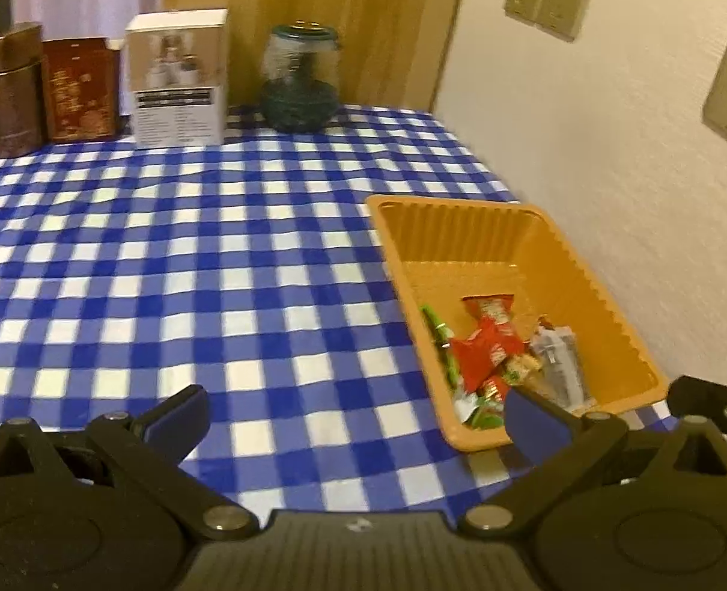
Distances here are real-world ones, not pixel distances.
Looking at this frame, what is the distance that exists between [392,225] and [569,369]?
0.739ft

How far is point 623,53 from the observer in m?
0.404

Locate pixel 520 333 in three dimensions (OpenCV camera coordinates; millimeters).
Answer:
(156, 38, 429)

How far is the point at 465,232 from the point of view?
0.479 meters

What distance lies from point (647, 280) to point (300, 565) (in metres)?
0.505

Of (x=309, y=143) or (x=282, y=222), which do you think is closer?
(x=282, y=222)

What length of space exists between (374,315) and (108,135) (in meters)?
0.504

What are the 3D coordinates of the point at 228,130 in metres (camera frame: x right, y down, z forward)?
(-0.211, -0.258, 0.647)

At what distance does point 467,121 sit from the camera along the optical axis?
0.737m

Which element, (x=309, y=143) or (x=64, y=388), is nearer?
(x=64, y=388)

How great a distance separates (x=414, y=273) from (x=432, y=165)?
269 millimetres

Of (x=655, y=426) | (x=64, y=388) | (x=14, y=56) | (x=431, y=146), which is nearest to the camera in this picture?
(x=64, y=388)

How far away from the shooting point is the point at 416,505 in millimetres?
287

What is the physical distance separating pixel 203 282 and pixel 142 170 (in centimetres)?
24.7

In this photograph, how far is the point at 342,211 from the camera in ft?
1.752

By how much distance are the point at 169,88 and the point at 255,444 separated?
19.23 inches

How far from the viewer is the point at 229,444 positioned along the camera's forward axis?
29.9 centimetres

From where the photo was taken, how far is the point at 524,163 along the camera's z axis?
0.614 m

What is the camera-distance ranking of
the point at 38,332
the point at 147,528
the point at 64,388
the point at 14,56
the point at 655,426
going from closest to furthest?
the point at 147,528, the point at 64,388, the point at 38,332, the point at 655,426, the point at 14,56

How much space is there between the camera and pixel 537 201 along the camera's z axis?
23.55 inches

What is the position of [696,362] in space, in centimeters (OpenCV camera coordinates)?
(35.0, 7.4, 37.2)

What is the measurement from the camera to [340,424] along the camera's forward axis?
328mm

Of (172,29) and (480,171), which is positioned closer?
(172,29)
